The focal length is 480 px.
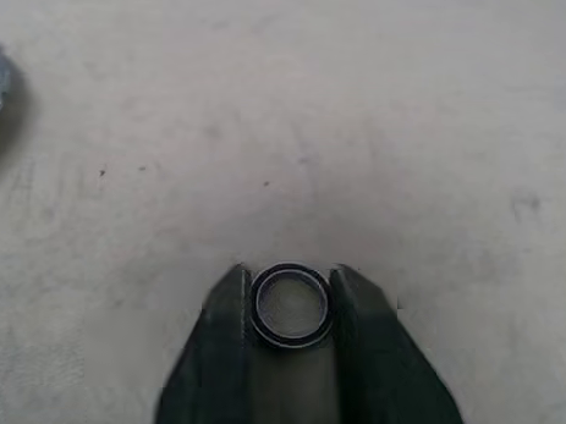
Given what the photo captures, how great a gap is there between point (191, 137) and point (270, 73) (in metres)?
0.04

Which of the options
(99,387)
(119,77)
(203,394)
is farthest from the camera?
(119,77)

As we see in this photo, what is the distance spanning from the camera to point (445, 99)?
0.14 meters

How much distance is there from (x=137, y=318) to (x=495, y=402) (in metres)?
0.07

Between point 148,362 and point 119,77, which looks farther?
point 119,77

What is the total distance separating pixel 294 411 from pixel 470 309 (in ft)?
0.15

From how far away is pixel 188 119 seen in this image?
12.9cm

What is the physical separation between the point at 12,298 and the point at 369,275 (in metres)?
0.08

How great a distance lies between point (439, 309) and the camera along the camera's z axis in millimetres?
107

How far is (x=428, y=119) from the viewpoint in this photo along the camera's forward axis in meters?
0.14

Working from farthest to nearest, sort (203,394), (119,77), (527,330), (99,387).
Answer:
(119,77)
(527,330)
(99,387)
(203,394)

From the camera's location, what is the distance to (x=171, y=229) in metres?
0.11

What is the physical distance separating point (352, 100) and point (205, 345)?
92 millimetres

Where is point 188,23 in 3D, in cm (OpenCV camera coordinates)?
(-3.1, -6.2, 15.4)

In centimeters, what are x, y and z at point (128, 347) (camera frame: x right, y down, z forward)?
(-3.0, 2.6, 9.0)

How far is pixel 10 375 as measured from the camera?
84 mm

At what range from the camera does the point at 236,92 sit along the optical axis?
0.14 metres

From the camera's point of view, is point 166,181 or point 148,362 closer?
point 148,362

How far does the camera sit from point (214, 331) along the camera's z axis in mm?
74

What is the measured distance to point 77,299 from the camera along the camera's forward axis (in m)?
0.10

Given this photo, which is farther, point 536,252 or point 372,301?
point 536,252

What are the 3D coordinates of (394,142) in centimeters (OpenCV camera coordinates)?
(3.0, -1.9, 13.3)

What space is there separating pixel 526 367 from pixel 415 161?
5.4 cm
